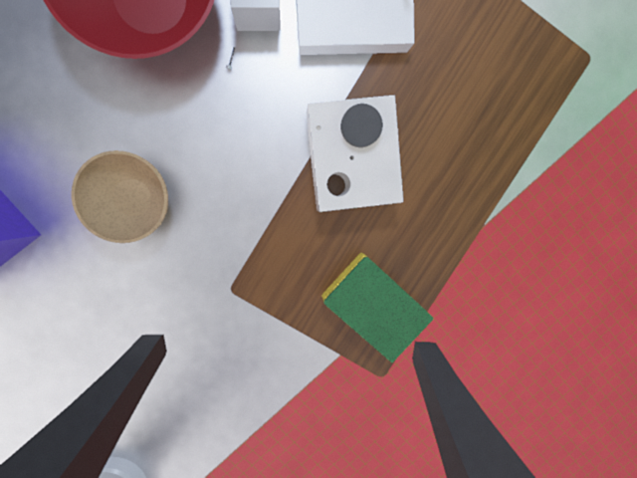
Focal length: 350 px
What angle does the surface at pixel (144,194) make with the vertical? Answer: 88 degrees
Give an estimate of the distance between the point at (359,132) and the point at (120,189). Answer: 27.6 cm
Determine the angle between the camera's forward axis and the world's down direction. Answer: 8 degrees
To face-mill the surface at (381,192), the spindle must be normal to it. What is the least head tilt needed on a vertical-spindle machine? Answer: 0 degrees
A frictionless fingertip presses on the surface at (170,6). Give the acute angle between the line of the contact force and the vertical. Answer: 0 degrees
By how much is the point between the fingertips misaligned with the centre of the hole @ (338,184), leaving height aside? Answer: 8.4 cm
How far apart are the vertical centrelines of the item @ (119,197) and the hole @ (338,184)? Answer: 23.4 cm
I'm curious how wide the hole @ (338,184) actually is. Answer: 2.7 cm
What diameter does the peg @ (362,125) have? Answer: 4.4 cm
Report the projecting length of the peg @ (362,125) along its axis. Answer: 0.8 cm
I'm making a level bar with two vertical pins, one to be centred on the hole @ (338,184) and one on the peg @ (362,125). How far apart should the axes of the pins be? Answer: 6.5 cm
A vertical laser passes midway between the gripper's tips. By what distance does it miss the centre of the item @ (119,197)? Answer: 18.7 cm
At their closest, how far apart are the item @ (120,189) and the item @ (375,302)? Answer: 20.0 cm
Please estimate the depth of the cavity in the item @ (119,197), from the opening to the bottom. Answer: 2.9 cm
